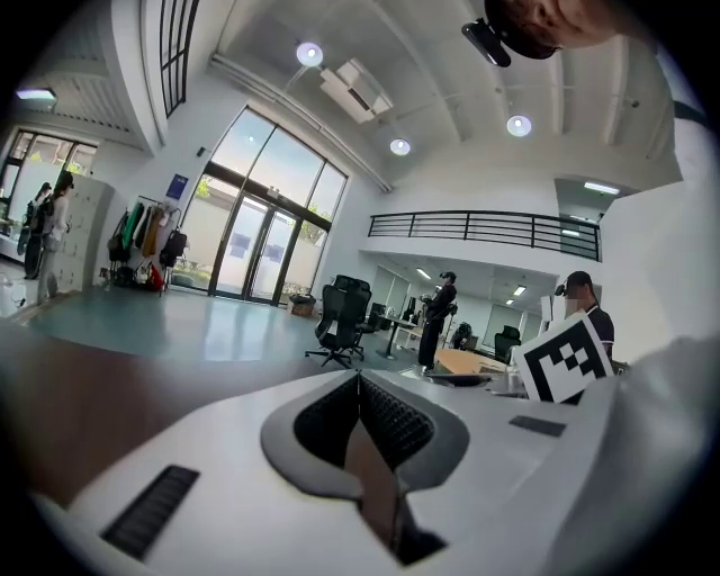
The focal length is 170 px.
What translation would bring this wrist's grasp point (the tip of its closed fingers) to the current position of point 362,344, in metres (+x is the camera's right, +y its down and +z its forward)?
(0.066, 1.207, 3.457)

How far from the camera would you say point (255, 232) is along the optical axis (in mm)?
3627

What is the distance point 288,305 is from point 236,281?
1.45m

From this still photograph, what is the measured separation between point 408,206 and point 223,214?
5036mm

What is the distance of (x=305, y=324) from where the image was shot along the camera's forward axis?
3.64 meters

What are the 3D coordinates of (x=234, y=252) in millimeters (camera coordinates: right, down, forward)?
(-2875, -791, 3369)

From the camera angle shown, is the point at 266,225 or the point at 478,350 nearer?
the point at 266,225

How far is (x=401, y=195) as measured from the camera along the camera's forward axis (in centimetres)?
522.0

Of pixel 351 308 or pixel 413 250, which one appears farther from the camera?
pixel 413 250

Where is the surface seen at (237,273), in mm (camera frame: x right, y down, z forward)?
(-2873, -305, 3523)

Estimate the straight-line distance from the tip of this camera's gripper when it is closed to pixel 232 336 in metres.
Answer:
2.57

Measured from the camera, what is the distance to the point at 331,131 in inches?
139.91

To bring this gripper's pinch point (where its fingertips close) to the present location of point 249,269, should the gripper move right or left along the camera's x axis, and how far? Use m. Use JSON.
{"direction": "left", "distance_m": 2.680}

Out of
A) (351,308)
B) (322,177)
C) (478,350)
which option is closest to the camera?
(351,308)

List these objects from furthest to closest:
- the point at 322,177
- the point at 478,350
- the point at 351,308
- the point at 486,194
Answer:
the point at 478,350, the point at 322,177, the point at 486,194, the point at 351,308

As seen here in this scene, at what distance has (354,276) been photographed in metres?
5.82

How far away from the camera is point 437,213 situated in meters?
4.27

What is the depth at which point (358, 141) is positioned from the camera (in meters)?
4.33

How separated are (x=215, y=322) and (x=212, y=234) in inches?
83.14

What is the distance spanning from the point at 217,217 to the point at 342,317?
356.8 centimetres

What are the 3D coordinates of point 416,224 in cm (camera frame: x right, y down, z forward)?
(168.7, -183.7, 468.8)

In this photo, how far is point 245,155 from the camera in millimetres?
2895

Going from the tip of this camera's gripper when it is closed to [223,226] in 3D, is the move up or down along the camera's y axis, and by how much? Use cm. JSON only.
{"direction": "up", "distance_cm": 138.2}

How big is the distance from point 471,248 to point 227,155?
598.6 cm

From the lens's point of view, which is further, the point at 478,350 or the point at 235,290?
the point at 478,350

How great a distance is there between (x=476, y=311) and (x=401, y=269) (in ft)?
11.88

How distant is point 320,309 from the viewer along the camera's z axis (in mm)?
4908
